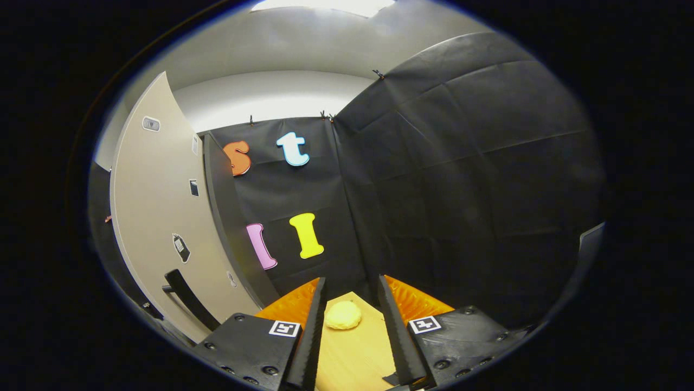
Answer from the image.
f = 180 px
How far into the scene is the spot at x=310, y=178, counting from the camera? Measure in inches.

Maybe 40.7in.

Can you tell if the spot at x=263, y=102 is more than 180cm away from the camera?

nope

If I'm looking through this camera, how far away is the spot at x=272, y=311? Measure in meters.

Depth: 0.082m.

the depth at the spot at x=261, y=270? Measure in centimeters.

The camera is 56.0cm from the spot at x=261, y=270.

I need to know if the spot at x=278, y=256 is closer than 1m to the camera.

yep

